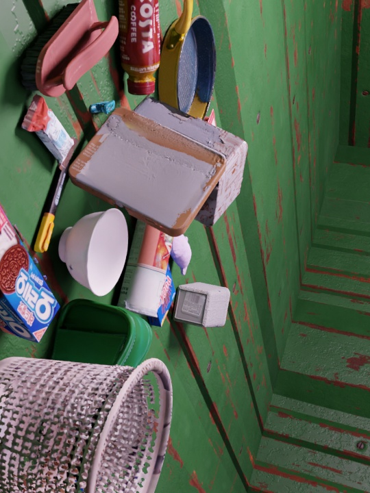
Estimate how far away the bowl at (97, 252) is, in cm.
84.8
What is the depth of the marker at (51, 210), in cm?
79.4
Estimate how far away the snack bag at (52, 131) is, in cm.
75.3
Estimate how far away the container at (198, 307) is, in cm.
135.7
